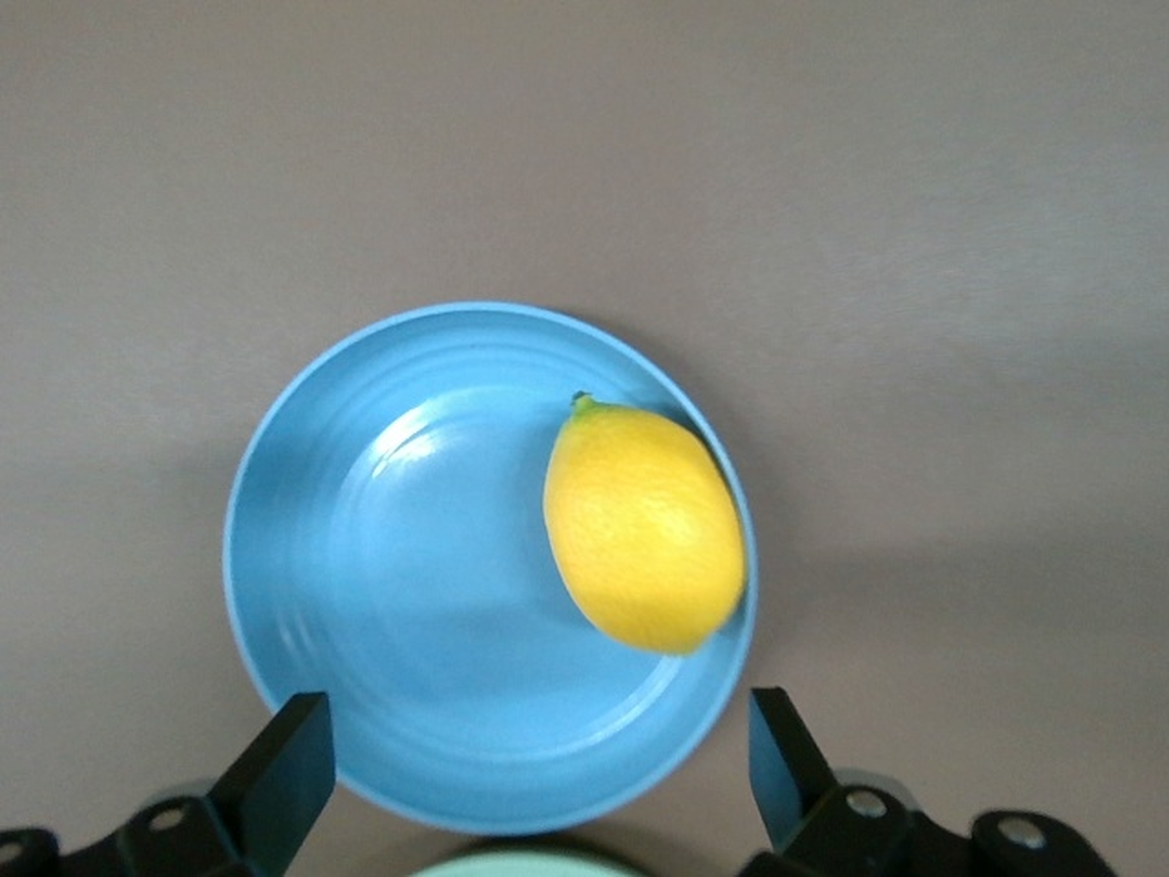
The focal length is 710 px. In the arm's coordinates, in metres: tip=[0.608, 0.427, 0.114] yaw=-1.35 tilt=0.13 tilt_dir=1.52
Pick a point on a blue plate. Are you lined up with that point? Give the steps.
Blue plate: pixel (386, 585)
Going straight down, the gripper lands at: (575, 620)
Error right in the picture ≈ -0.077 m
Error up in the picture ≈ -0.002 m
Picture right, in the arm's axes = (cos(yaw), sin(yaw)) = (cos(-1.35), sin(-1.35)) = (0.219, -0.976)
Picture up, in the arm's axes = (-sin(yaw), cos(yaw)) = (0.976, 0.219)
Move = error right * picture right + error up * picture up = -0.077 * (0.219, -0.976) + (-0.002) * (0.976, 0.219) = (-0.019, 0.075) m
Target = tip + move = (0.608, 0.427) + (-0.019, 0.075) = (0.589, 0.502) m
Distance to move = sqrt((-0.019)^2 + 0.075^2) = 0.077 m
Lined up (within 0.02 m)? 0.077 >= 0.02, so no
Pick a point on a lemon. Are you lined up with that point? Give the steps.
Lemon: pixel (643, 530)
Going straight down, the gripper lands at: (575, 620)
Error right in the picture ≈ 0.022 m
Error up in the picture ≈ 0.030 m
Picture right, in the arm's axes = (cos(yaw), sin(yaw)) = (cos(-1.35), sin(-1.35)) = (0.219, -0.976)
Picture up, in the arm's axes = (-sin(yaw), cos(yaw)) = (0.976, 0.219)
Move = error right * picture right + error up * picture up = 0.022 * (0.219, -0.976) + 0.030 * (0.976, 0.219) = (0.034, -0.015) m
Target = tip + move = (0.608, 0.427) + (0.034, -0.015) = (0.642, 0.412) m
Distance to move = sqrt(0.034^2 + (-0.015)^2) = 0.037 m
Lined up (within 0.02 m)? 0.037 >= 0.02, so no
